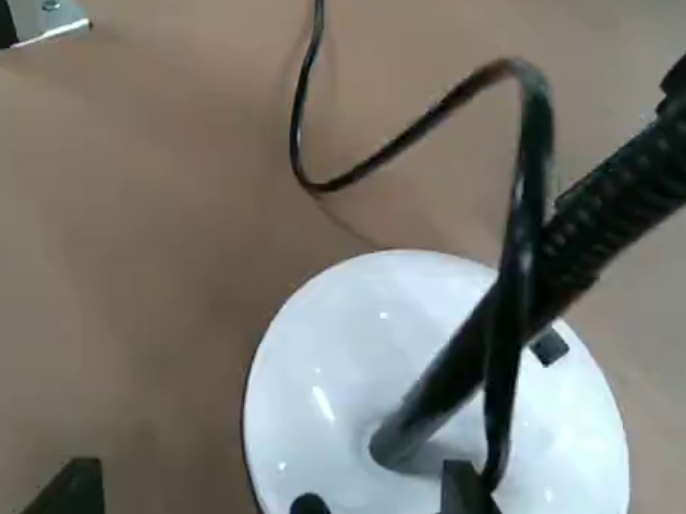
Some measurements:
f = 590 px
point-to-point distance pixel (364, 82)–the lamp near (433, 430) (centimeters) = 20.7
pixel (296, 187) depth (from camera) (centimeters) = 26.3
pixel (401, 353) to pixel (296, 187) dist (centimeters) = 9.0
